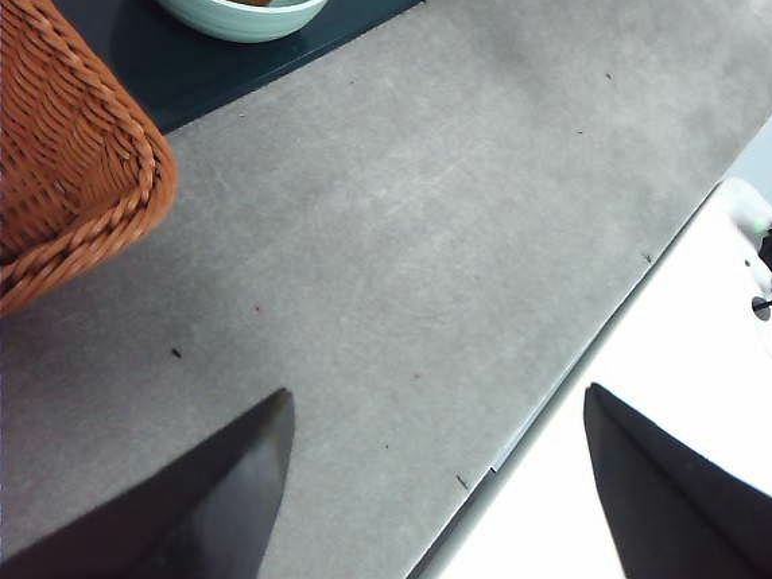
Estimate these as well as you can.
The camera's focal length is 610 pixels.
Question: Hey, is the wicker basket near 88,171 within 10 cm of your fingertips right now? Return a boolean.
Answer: false

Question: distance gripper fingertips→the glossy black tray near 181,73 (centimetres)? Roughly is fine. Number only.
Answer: 29

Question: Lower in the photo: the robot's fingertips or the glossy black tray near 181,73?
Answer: the robot's fingertips

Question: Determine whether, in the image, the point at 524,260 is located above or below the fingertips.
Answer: above

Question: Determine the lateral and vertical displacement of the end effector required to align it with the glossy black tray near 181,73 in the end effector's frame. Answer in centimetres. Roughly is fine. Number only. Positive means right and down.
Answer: [-14, -5]

